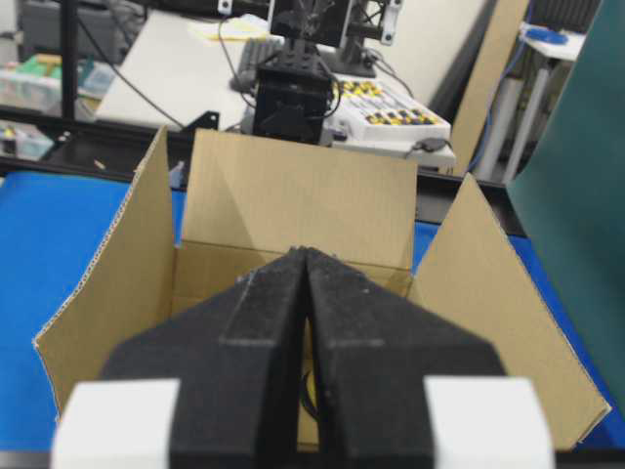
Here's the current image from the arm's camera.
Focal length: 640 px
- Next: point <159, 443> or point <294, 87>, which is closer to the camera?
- Point <159, 443> is in front.
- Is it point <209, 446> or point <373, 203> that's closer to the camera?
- That's point <209, 446>.
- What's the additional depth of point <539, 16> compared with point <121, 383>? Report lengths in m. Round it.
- Approximately 2.93 metres.
